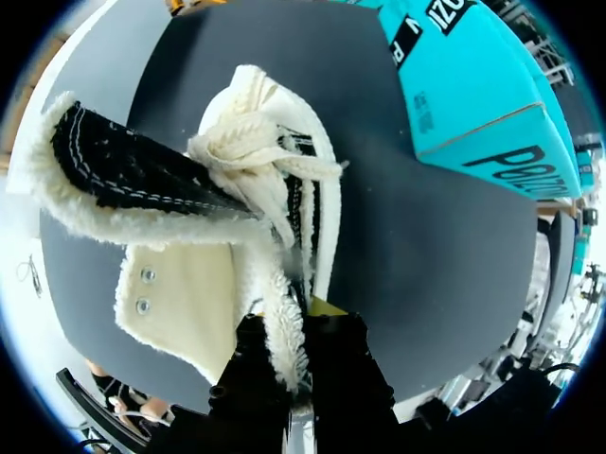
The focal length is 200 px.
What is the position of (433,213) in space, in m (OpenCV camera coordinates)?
(0.142, -0.011, 0.185)

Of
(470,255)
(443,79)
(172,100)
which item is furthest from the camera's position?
(470,255)

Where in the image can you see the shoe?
[188, 294]

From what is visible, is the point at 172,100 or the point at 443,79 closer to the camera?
the point at 443,79

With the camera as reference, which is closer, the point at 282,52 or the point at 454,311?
the point at 282,52

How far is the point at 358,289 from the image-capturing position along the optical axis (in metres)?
0.181

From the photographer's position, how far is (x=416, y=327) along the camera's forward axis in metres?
0.188

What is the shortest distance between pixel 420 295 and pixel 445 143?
161mm

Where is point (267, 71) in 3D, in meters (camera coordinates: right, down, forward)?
(-0.038, -0.166, 0.170)

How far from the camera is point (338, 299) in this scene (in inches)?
7.10

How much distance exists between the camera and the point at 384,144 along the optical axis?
180mm

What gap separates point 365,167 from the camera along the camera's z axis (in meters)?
0.179

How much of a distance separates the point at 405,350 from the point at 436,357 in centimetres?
7.5

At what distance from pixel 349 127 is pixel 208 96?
15.3 centimetres

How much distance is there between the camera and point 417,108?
160mm

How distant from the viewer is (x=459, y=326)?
19.5cm

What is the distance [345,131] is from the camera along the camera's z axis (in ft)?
0.582

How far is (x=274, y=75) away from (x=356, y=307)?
25.7 centimetres
